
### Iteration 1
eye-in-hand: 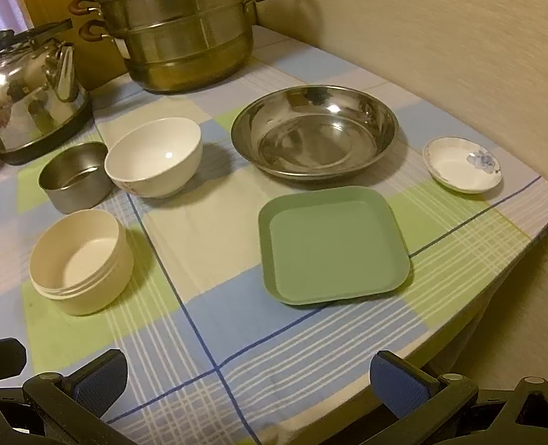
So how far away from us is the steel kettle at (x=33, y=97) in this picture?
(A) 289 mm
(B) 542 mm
(B)
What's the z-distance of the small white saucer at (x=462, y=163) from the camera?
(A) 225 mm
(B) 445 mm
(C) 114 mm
(B)
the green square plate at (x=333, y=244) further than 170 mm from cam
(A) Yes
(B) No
(A)

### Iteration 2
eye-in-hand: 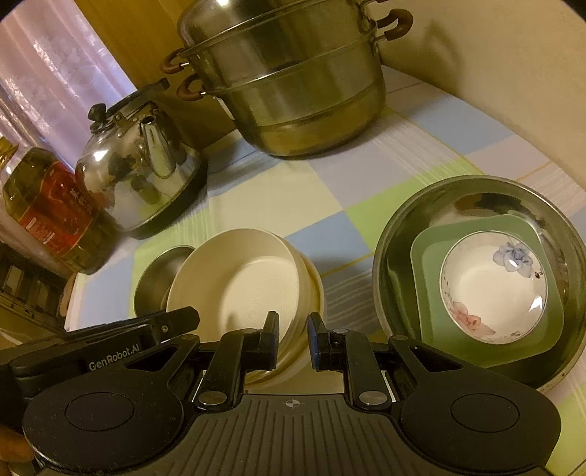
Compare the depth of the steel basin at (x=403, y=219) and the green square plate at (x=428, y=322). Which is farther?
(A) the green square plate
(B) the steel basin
(B)
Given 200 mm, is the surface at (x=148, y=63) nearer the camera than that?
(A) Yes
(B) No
(B)
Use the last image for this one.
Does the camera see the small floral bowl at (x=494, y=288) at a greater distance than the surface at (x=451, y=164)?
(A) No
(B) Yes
(A)

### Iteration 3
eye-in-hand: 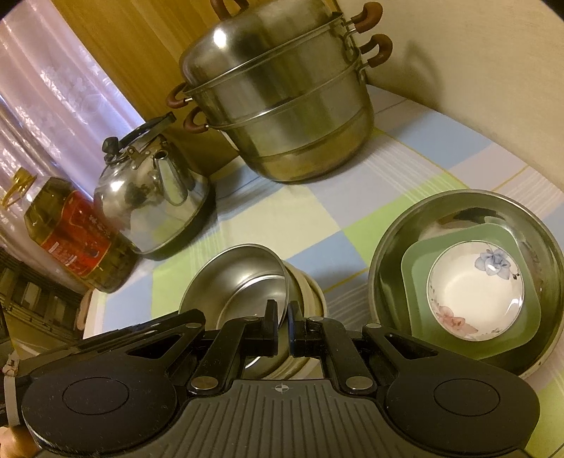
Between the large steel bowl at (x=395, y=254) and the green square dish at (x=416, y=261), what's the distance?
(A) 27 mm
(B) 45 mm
(A)

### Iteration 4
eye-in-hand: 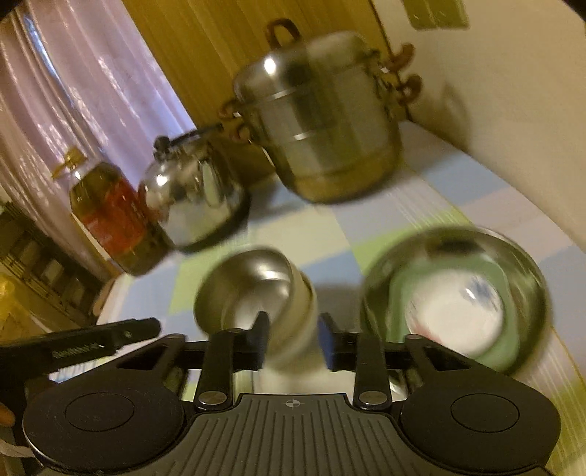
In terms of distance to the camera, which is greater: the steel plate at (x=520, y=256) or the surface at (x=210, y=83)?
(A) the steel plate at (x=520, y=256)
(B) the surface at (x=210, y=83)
(B)
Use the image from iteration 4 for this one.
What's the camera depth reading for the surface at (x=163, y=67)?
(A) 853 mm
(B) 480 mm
(B)
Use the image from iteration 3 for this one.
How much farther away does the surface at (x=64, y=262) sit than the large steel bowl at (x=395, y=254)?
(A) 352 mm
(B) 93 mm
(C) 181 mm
(C)
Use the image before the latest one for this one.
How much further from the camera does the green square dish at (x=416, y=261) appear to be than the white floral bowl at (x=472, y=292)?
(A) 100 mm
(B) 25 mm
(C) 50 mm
(C)
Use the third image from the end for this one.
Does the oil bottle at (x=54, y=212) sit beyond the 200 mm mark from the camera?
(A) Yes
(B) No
(A)
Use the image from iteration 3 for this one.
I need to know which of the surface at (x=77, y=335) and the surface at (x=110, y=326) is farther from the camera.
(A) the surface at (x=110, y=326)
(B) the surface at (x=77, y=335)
(B)
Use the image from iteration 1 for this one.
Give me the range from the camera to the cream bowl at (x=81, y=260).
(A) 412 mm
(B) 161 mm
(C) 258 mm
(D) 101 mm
(A)
